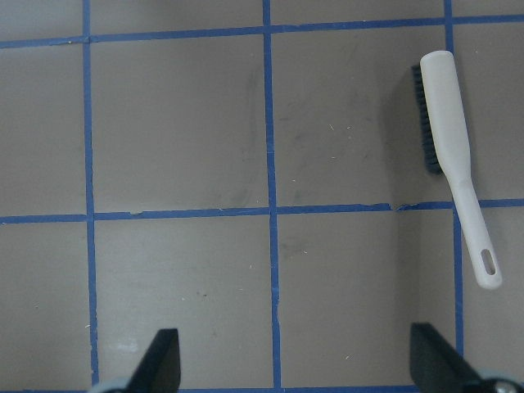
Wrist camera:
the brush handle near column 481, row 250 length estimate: 12 cm
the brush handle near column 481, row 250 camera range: 41 cm
